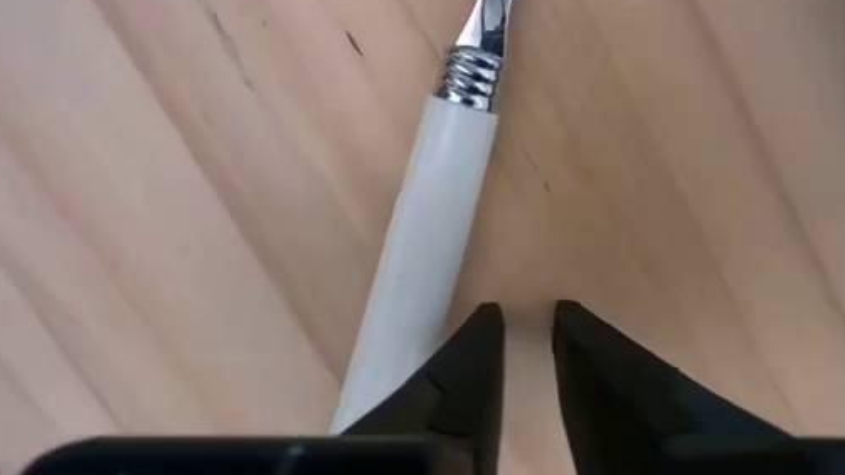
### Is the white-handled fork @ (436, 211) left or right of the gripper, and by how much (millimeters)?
19 mm left

